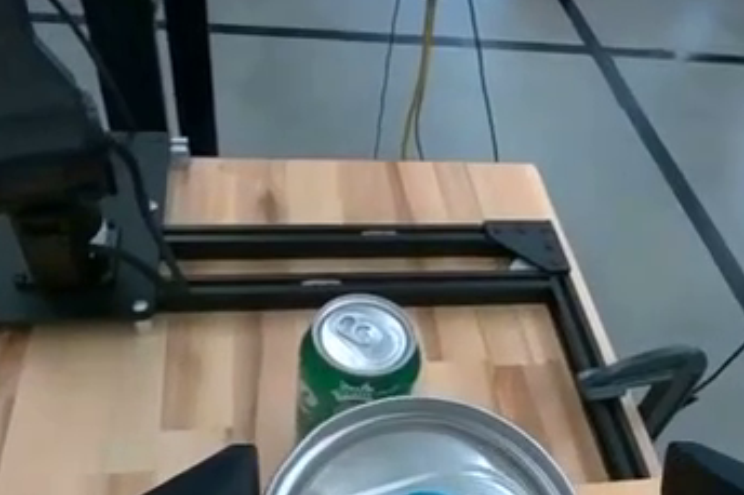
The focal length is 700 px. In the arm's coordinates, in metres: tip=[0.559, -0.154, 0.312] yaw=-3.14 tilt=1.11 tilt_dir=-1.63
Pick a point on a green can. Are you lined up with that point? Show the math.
Green can: at (357, 351)
Going straight down, the gripper lands: below the picture
Error right in the picture ≈ -0.012 m
Error up in the picture ≈ 0.182 m
Picture right, in the arm's axes = (cos(yaw), sin(yaw)) = (cos(-3.14), sin(-3.14)) = (-1.000, -0.002)
Picture up, in the arm's axes = (-sin(yaw), cos(yaw)) = (0.002, -1.000)
Move = error right * picture right + error up * picture up = -0.012 * (-1.000, -0.002) + 0.182 * (0.002, -1.000) = (0.012, -0.182) m
Goal = tip + move = (0.559, -0.154) + (0.012, -0.182) = (0.571, -0.336) m
Length of the move = sqrt(0.012^2 + (-0.182)^2) = 0.182 m
Lined up (within 0.02 m)? 0.182 >= 0.02, so no
